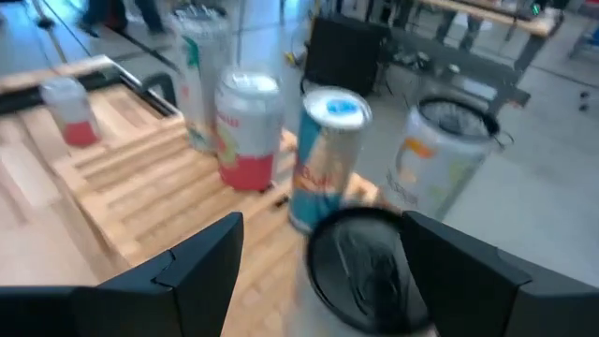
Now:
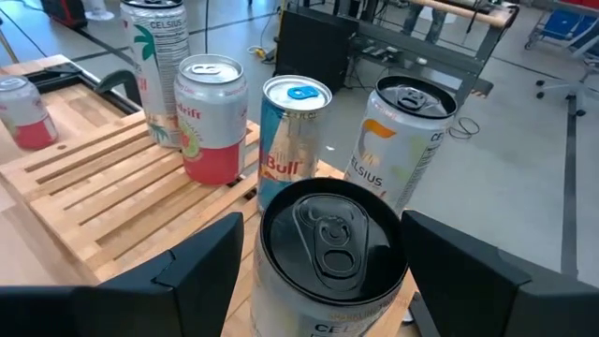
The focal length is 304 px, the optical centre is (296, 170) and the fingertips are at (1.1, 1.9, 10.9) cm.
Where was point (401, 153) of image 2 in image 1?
[440, 173]
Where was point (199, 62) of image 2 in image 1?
[240, 72]
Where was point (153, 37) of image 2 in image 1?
[198, 48]
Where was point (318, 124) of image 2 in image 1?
[355, 139]
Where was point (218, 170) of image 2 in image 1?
[252, 177]
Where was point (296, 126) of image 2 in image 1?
[333, 140]
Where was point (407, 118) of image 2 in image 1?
[448, 139]
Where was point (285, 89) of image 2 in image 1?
[325, 104]
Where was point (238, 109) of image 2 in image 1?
[275, 120]
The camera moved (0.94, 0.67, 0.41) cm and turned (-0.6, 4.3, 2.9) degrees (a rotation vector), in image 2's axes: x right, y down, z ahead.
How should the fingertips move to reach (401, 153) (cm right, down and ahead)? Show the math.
Same point in image 1: (440, 173)
Lens distortion: small
Corrected for the turn = (440, 173) rotated by (0.6, -4.3, -2.9) degrees = (413, 163)
Disparity in x = 413 - 401 = 12 px
Pixels from centre = 413 - 296 = 117 px
Depth = (focal length * move right - pixels from centre * move ahead) / disparity = (304 * 0.94 - 117 * 0.41) / 12 = (285.76 - 47.97) / 12 = 237.79 / 12 = 19.8 cm
Right of the camera = (x - centre x) * depth / focal length = (401 - 296) * 19.8 / 304 = 6.8 cm
Down from the camera = (y - centre y) * depth / focal length = (153 - 170) * 19.8 / 304 = -1.1 cm
From the fingertips = (right, down, depth) - fingertips = (6.8, -1.1, 19.8) - (1.1, 1.9, 10.9) = (5.7, -3.0, 8.9) cm
Would closing now pinch that exact spot? no
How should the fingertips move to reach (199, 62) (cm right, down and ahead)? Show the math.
Same point in image 1: (240, 72)
Lens distortion: small
Corrected for the turn = (240, 72) rotated by (0.6, -4.3, -2.9) degrees = (211, 70)
Disparity in x = 211 - 199 = 12 px
Pixels from centre = 211 - 296 = -85 px
Depth = (focal length * move right - pixels from centre * move ahead) / disparity = (304 * 0.94 - (-85) * 0.41) / 12 = (285.76 - (-34.85)) / 12 = 320.61 / 12 = 26.7 cm
Right of the camera = (x - centre x) * depth / focal length = (199 - 296) * 26.7 / 304 = -8.5 cm
Down from the camera = (y - centre y) * depth / focal length = (62 - 170) * 26.7 / 304 = -9.5 cm
From the fingertips = (right, down, depth) - fingertips = (-8.5, -9.5, 26.7) - (1.1, 1.9, 10.9) = (-9.6, -11.4, 15.8) cm
Would closing now pinch that exact spot? no
